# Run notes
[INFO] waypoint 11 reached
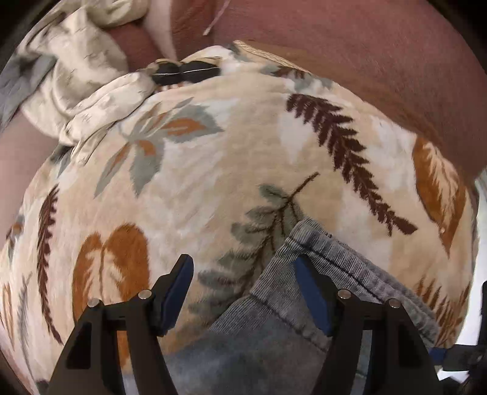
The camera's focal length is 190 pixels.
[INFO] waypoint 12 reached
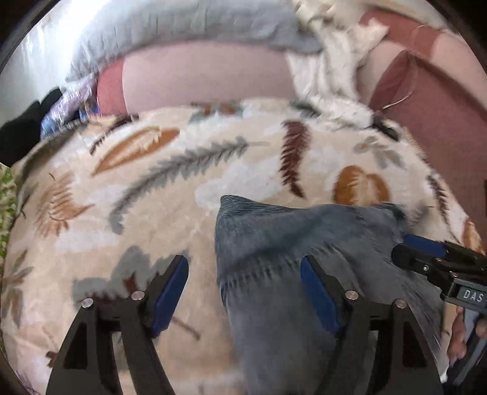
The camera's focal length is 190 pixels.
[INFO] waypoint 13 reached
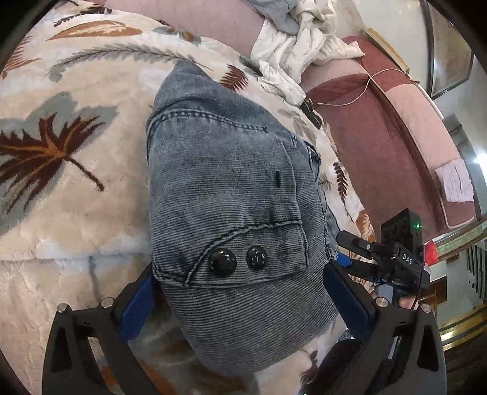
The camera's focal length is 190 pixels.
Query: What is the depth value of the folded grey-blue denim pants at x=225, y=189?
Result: About 4.0 inches.
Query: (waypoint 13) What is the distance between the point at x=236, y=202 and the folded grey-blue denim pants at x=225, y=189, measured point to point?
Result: Roughly 0.4 inches in a straight line.
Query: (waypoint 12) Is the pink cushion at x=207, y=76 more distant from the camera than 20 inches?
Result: no
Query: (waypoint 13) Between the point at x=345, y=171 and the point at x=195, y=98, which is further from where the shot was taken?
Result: Farther: the point at x=345, y=171
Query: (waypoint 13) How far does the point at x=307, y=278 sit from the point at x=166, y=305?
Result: About 3.6 inches apart.
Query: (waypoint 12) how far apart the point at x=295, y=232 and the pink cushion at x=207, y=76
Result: Close to 15.9 inches.
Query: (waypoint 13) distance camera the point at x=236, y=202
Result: I'd say 4.0 inches.
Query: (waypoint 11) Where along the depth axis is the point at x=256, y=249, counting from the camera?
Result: Depth: 5.3 inches.
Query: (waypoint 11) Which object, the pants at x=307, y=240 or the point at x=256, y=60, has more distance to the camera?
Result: It's the point at x=256, y=60.
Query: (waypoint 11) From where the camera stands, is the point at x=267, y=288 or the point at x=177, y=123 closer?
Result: The nearer one is the point at x=267, y=288.
